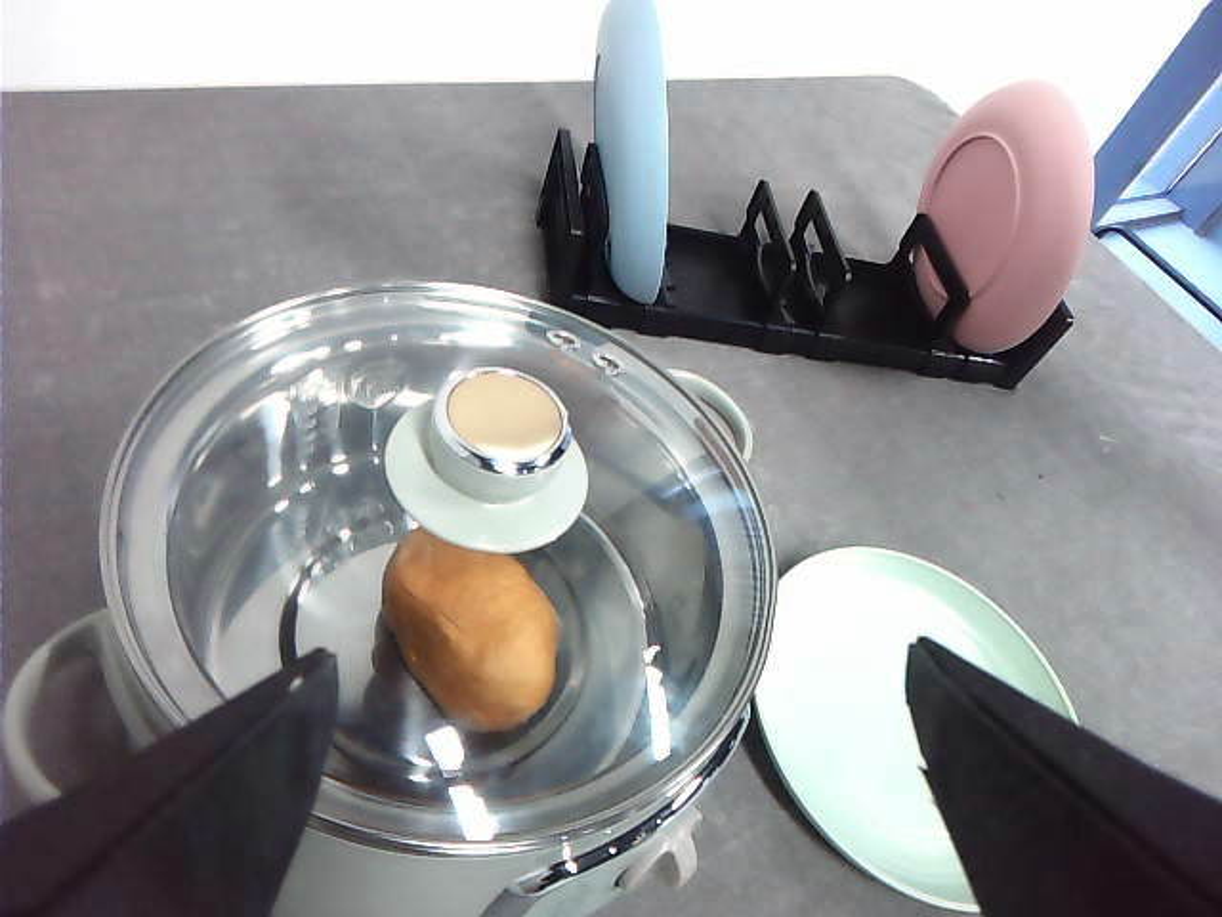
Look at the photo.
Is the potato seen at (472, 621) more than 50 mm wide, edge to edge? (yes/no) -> yes
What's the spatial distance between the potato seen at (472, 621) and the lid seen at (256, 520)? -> 10.7 cm
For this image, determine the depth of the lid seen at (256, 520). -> 37.1 cm
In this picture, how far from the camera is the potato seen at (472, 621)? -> 34.4 cm
